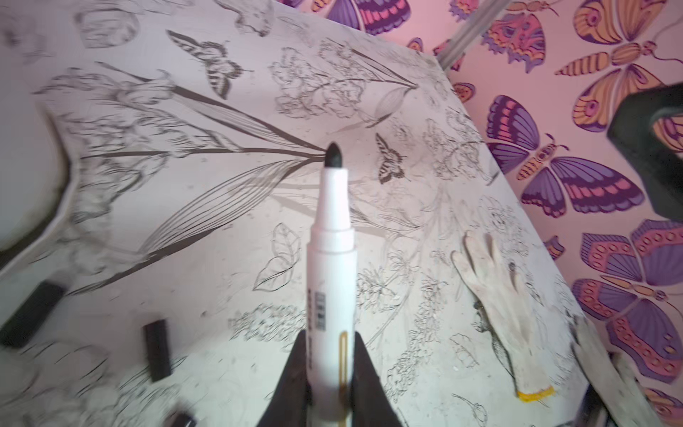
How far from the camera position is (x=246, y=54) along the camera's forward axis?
31.8cm

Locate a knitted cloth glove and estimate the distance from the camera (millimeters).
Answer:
[499, 295], 358 millimeters

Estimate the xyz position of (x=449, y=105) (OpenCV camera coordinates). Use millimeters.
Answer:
(290, -228, 569)

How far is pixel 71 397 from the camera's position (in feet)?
0.460

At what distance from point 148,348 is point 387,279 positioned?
22.5cm

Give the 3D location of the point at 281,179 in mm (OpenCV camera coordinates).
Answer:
(-51, -30, 267)

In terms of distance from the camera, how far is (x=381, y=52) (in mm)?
508

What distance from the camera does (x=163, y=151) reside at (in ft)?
0.719

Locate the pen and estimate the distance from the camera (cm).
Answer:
(330,258), 5.8 cm

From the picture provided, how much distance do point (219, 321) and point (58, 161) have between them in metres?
0.166

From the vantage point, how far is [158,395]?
0.516 ft

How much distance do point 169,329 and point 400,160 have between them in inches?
13.74

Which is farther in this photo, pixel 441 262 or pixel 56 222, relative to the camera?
pixel 441 262

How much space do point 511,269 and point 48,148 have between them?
1.947ft

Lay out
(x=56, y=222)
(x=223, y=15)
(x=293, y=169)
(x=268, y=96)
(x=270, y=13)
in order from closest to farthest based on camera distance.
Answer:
(x=56, y=222) < (x=293, y=169) < (x=268, y=96) < (x=223, y=15) < (x=270, y=13)

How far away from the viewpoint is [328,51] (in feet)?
1.361

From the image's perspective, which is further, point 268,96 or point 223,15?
point 223,15

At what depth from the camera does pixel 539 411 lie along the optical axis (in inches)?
12.29

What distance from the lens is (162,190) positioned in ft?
0.673
